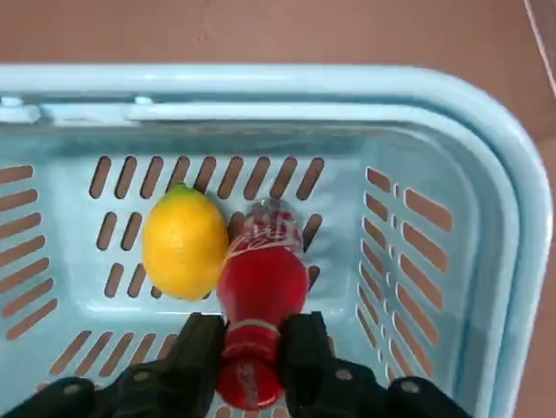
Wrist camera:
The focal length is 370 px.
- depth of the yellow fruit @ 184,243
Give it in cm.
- approx. 25.9 centimeters
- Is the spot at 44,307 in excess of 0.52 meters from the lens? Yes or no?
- no
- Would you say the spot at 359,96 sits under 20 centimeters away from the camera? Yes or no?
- yes
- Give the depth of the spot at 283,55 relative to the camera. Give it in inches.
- approx. 10.9 inches
